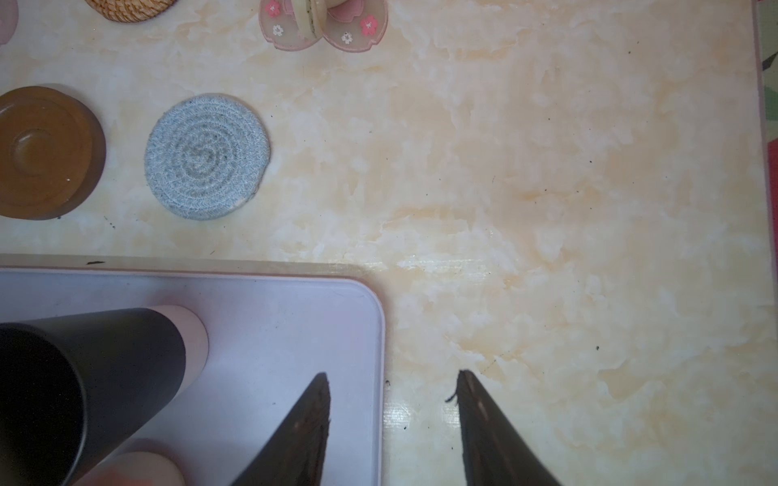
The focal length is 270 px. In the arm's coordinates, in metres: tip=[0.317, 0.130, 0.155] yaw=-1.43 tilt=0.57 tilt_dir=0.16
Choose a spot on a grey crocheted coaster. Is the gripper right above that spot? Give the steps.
Grey crocheted coaster: pixel (206, 149)
Spot straight below the gripper: (392, 312)
Gap right in the picture ≈ -0.164 m
Gap up in the picture ≈ 0.135 m
Picture right, in the arm's axes = (cos(yaw), sin(yaw)) = (cos(-1.43), sin(-1.43)) = (0.140, -0.990)
Picture up, in the arm's axes = (-sin(yaw), cos(yaw)) = (0.990, 0.140)
Move = gap right × picture right + gap up × picture up = -0.164 × (0.140, -0.990) + 0.135 × (0.990, 0.140) = (0.111, 0.181) m
Goal = tip + move = (0.317, 0.130) + (0.111, 0.181) = (0.428, 0.311) m
Length of the move = √(0.111² + 0.181²) = 0.212 m
Lined up (within 0.02 m)? 0.212 ≥ 0.02, so no
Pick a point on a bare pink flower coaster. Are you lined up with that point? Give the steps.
Bare pink flower coaster: pixel (355, 27)
Spot straight below the gripper: (392, 312)
Gap right in the picture ≈ -0.034 m
Gap up in the picture ≈ 0.246 m
Picture right, in the arm's axes = (cos(yaw), sin(yaw)) = (cos(-1.43), sin(-1.43)) = (0.140, -0.990)
Picture up, in the arm's axes = (-sin(yaw), cos(yaw)) = (0.990, 0.140)
Move = gap right × picture right + gap up × picture up = -0.034 × (0.140, -0.990) + 0.246 × (0.990, 0.140) = (0.239, 0.068) m
Goal = tip + move = (0.317, 0.130) + (0.239, 0.068) = (0.556, 0.198) m
Length of the move = √(0.239² + 0.068²) = 0.248 m
Lined up (within 0.02 m)? 0.248 ≥ 0.02, so no
